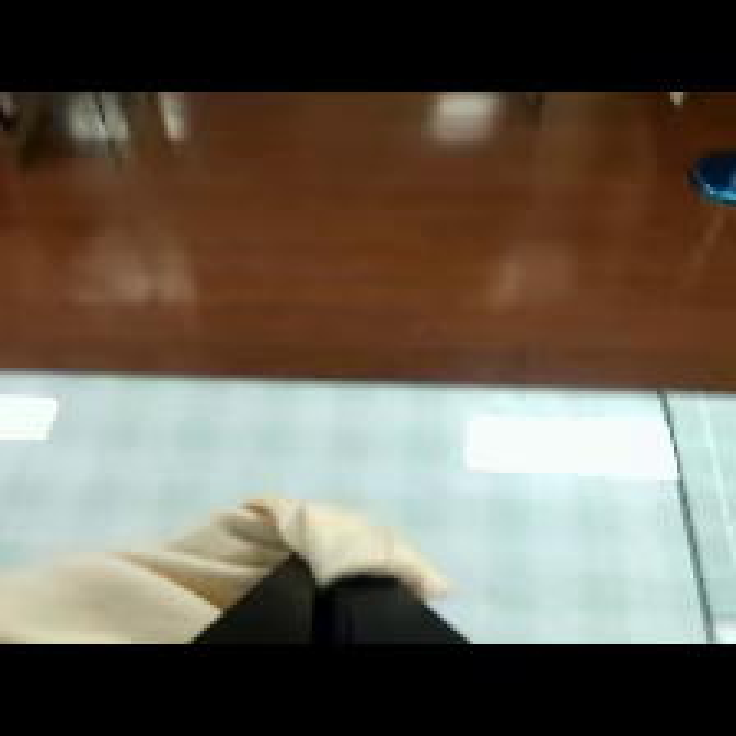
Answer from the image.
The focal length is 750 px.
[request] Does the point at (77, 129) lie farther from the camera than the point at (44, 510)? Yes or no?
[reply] Yes
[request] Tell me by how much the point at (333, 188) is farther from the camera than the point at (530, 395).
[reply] 1.0 meters behind.
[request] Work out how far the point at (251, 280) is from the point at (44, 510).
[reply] It's about 1.0 meters.
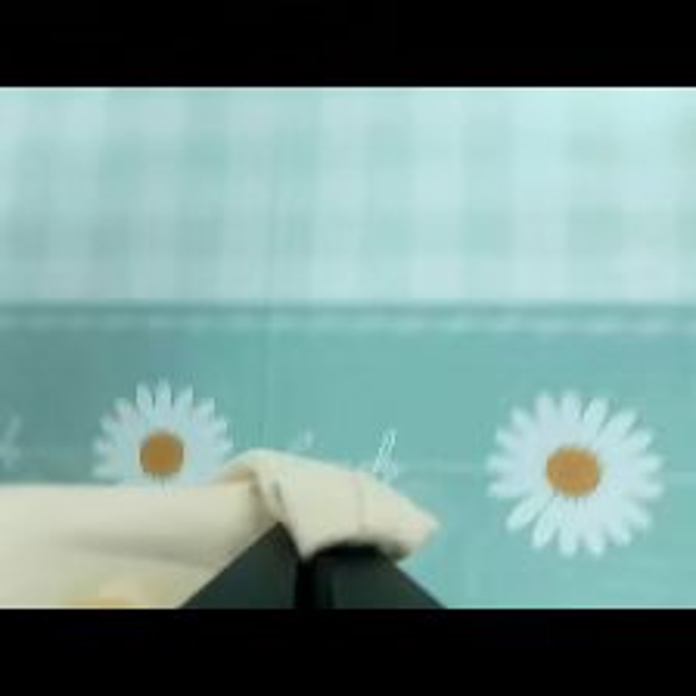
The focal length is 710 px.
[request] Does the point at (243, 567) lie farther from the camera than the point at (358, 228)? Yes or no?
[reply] No
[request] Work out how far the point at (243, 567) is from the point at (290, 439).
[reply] It's about 0.4 meters.
